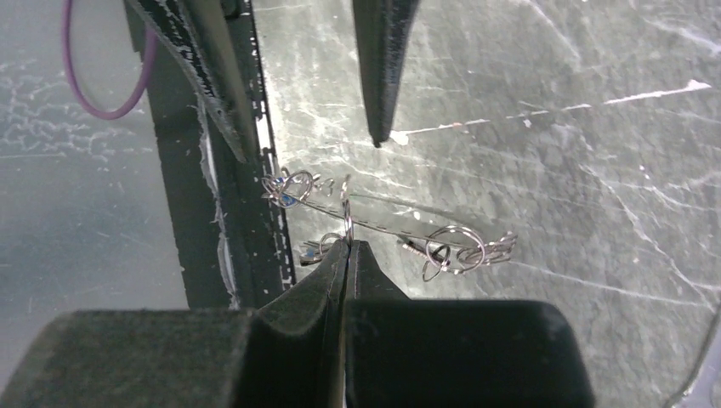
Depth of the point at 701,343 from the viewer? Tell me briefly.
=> Looks like 37.4 centimeters.
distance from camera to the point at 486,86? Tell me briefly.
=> Looks like 36.3 centimeters.
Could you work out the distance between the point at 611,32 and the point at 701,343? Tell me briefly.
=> Close to 32.7 centimeters.
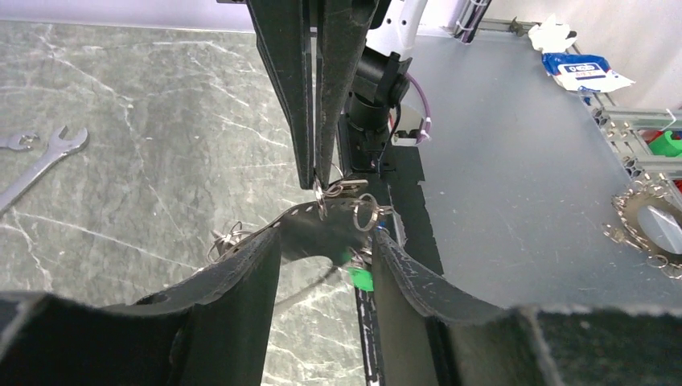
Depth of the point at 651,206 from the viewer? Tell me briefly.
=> Looks like 56.3 centimeters.
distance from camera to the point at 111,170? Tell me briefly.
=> Looks like 47.1 centimeters.
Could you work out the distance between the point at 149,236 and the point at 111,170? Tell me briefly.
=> Close to 12.1 centimeters.
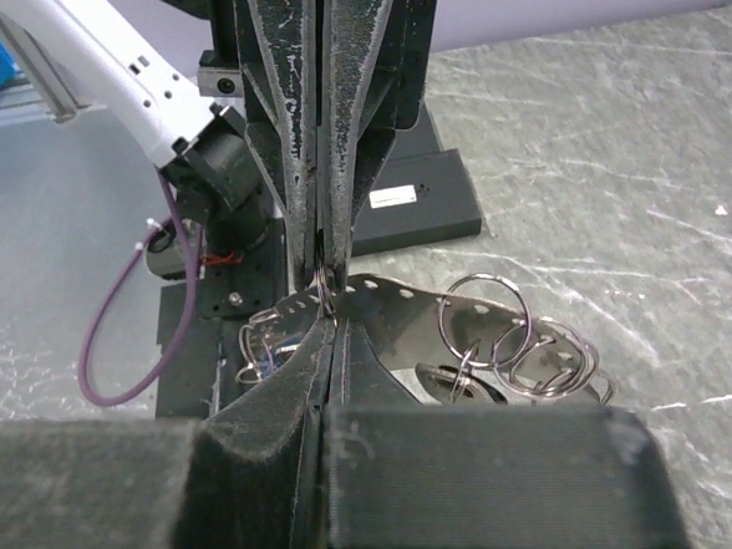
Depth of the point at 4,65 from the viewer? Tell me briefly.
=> Looks like 75.8 centimeters.
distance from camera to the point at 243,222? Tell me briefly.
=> Looks like 51.3 centimeters.
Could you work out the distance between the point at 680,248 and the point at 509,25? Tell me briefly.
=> Close to 39.1 centimeters.
